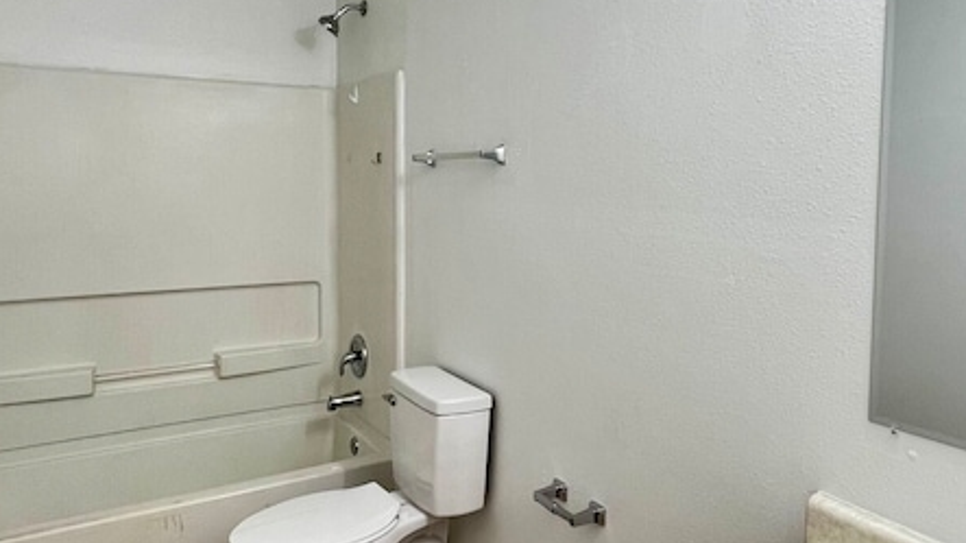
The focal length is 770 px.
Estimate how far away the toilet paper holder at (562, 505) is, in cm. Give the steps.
Edge pixels: (536, 489), (603, 528)
Physical size ≈ 18.7 cm
Size in the image = √((603 - 536)² + (528 - 489)²) = 78 px
Distance from the camera = focal length × physical size / size in the image = 770 × 18.7 / 78 = 184.6 cm
